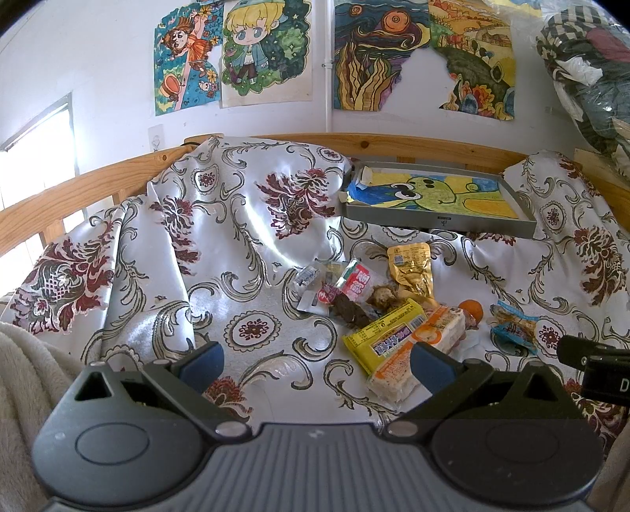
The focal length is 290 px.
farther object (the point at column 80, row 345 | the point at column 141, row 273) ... the point at column 141, row 273
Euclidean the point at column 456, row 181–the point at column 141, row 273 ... 64.5 centimetres
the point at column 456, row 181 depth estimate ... 60.2 centimetres
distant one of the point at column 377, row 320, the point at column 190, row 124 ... the point at column 190, row 124
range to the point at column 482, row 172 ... 58.6 centimetres
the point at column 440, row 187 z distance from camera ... 59.2 centimetres
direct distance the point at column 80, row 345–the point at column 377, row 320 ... 29.9 centimetres
